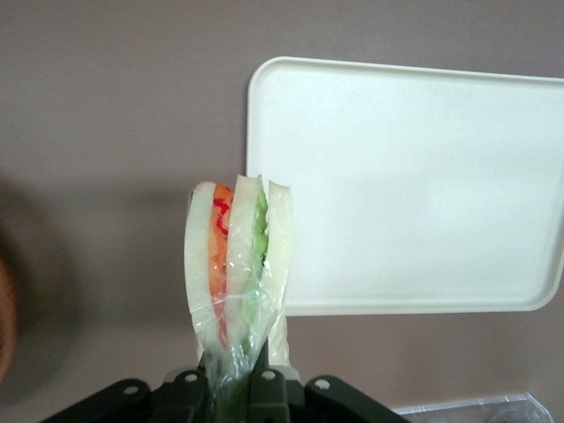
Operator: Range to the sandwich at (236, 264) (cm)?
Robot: 14.0
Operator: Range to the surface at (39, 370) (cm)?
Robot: 37.3
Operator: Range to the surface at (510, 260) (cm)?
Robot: 40.9
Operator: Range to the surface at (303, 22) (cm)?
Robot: 32.4
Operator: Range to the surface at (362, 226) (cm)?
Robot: 37.7
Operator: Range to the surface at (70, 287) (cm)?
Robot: 35.6
